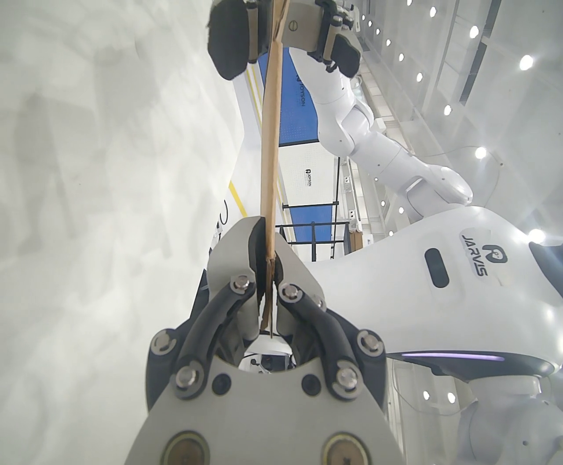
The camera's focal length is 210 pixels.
### Taking the point at (301,42) as the closer one, how much farther is the point at (188,305)?
[A] 32 mm
[B] 144 mm
[C] 68 mm
[D] 309 mm
B

### the depth at the point at (212,333)?
[A] 71 mm
[B] 34 mm
A

### Compute the norm of the vector from the point at (188,305) to the point at (301,42).
[A] 209 mm
[B] 373 mm
[C] 118 mm
B

### Need to know the nearer one: the point at (188,167) or the point at (114,74).
[A] the point at (188,167)
[B] the point at (114,74)
B

### Compare the depth of the point at (96,264) and the point at (194,97); which is closer to the camera?
[A] the point at (96,264)
[B] the point at (194,97)
A

### Determine the distance from the point at (194,97) to the point at (114,74).
[A] 292 mm
[B] 754 mm
[C] 469 mm
[D] 182 mm
D

### Find the real distance, not the image one, between the point at (188,167) and the point at (96,264).
[A] 1881 mm
[B] 448 mm
[C] 219 mm
[D] 918 mm
C

